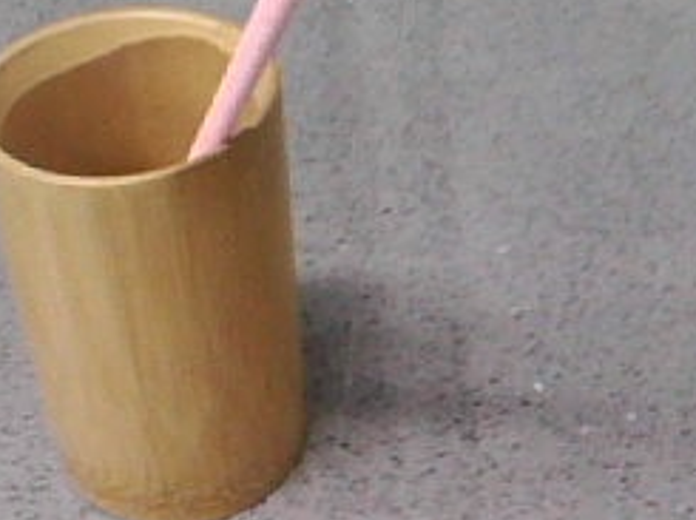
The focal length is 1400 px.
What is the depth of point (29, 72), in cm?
37.4
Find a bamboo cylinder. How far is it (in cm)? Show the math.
Location: (146, 262)
Edge pixels: (13, 278), (294, 255)
Size in the image = √((294 − 13)² + (278 − 255)²) = 282 px
Physical size ≈ 7.4 cm
Distance from the camera = focal length × physical size / size in the image = 1400 × 7.4 / 282 = 36.7 cm
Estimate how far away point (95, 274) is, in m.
0.35
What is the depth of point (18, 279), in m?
0.37
